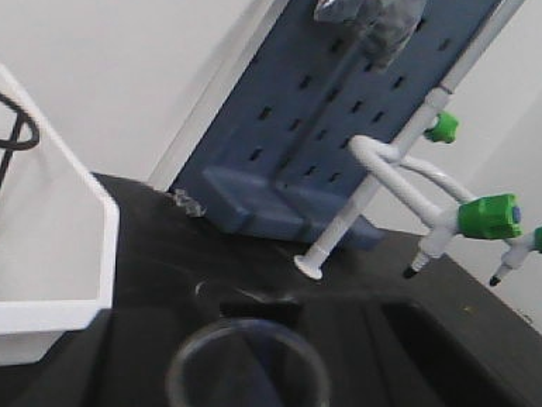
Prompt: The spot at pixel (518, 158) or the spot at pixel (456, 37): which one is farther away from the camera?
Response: the spot at pixel (518, 158)

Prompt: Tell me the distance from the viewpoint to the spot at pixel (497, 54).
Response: 1.2 meters

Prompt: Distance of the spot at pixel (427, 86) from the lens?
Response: 1.1 meters

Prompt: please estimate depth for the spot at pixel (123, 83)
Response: 0.7 meters

